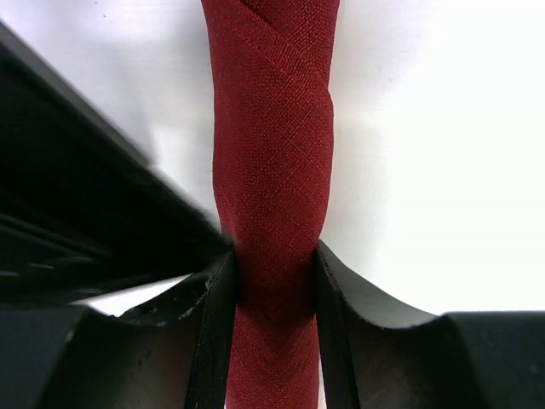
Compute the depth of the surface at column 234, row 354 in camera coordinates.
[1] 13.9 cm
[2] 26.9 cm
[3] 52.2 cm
[1]
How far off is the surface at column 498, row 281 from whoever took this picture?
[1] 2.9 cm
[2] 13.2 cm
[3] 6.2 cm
[2]
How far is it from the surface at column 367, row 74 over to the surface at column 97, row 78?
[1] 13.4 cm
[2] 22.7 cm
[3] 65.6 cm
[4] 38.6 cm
[1]
